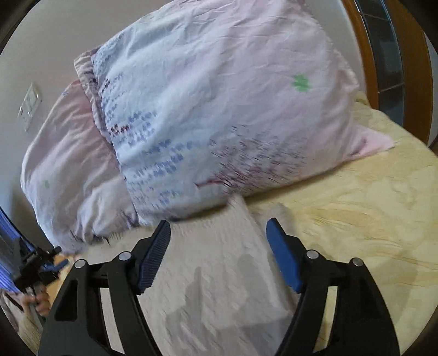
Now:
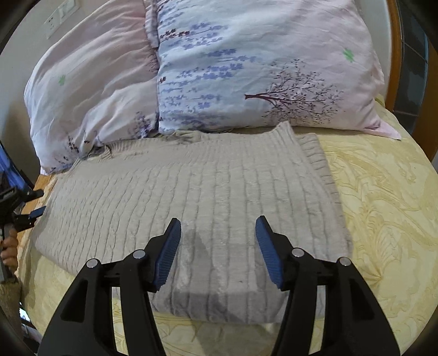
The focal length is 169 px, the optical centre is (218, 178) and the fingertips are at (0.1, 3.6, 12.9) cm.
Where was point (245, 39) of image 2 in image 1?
[174, 124]
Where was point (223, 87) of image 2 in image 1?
[173, 182]
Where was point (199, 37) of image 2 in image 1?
[137, 131]
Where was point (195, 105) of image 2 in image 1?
[157, 203]
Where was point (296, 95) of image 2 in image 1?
[250, 168]
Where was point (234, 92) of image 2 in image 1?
[185, 185]
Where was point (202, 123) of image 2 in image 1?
[171, 215]
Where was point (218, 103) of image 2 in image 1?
[175, 198]
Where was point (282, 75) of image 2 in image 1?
[226, 153]
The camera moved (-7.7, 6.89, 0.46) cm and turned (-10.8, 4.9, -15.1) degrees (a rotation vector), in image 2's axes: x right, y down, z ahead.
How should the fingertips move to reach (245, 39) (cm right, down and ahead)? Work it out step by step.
Same point in image 1: (174, 124)
Lens distortion: too large to triangulate
Depth ≈ 16.0 cm
Right of the camera ≈ 3.5 cm
Down from the camera ≈ -17.8 cm
From the fingertips = (right, down, depth) − fingertips = (3.5, -17.8, 16.0) − (0.1, 3.6, 12.9) = (3.4, -21.4, 3.1) cm
If I closed now, would that point be between the fingertips? no
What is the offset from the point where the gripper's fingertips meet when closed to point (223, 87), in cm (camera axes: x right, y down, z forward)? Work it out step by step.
Same point in image 1: (173, 182)
Lens distortion: noticeable, but triangulation still works here
With the camera's turn undone = (173, 182) rotated by (10.8, -4.9, 15.1) degrees = (161, 135)
Parallax in x = 161 − 223 = -62 px
Pixels from centre = 161 − 218 = -57 px
Depth = (focal length × move right − pixels from centre × move ahead) / parallax = (169 × (-7.7) − (-57) × 0.46) / (-62) = (-1301.3 − (-26.22)) / (-62) = -1275.08 / (-62) = 20.6 cm
Right of the camera ≈ 0.6 cm
Down from the camera ≈ -12.4 cm
From the fingertips = (right, down, depth) − fingertips = (0.6, -12.4, 20.6) − (0.1, 3.6, 12.9) = (0.5, -16.0, 7.7) cm
If I closed now, would that point be between the fingertips? no
